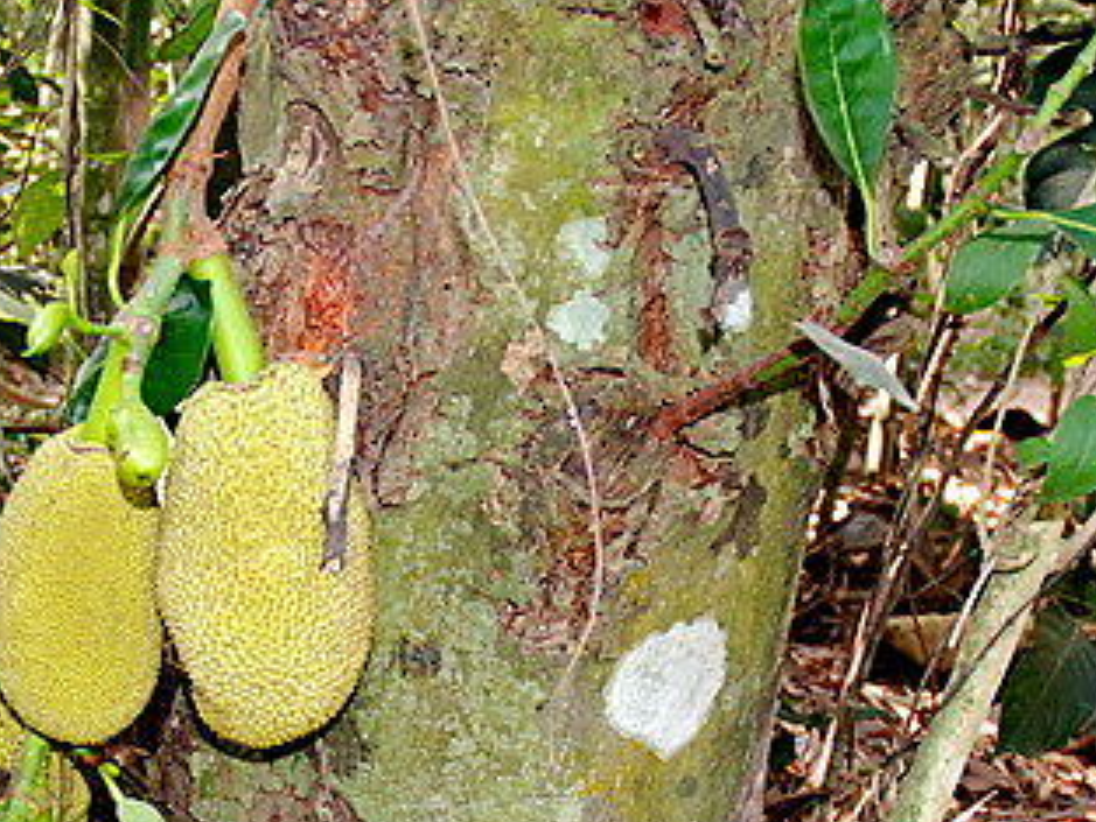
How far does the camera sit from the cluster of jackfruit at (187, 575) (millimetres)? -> 1614mm.
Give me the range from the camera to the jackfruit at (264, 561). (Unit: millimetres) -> 1596mm.
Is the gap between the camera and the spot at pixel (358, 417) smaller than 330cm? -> Yes.
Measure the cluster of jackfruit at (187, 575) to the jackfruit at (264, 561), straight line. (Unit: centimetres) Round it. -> 5cm.
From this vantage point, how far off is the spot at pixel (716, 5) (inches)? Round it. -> 65in.
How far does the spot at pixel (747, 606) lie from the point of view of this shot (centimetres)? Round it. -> 177cm.
